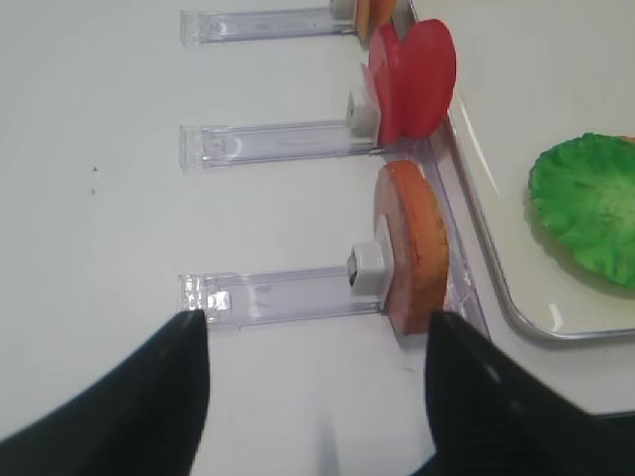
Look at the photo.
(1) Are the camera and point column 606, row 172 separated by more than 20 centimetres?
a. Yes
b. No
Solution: a. Yes
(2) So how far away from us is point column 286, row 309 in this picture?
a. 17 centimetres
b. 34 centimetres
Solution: b. 34 centimetres
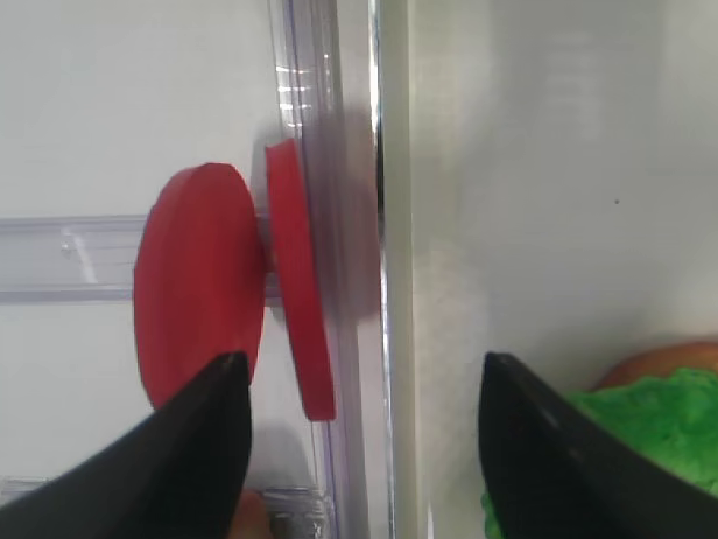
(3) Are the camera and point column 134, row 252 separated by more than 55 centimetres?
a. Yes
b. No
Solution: b. No
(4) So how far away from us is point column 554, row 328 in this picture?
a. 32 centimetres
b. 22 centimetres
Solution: b. 22 centimetres
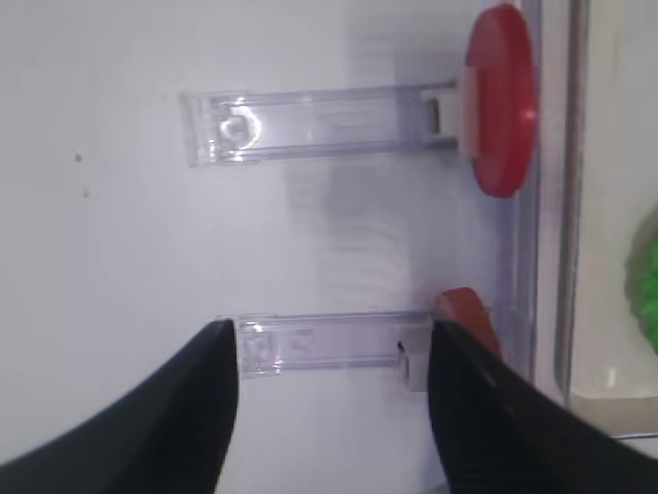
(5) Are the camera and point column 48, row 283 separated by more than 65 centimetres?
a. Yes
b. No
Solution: b. No
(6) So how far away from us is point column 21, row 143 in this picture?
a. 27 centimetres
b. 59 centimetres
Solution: a. 27 centimetres
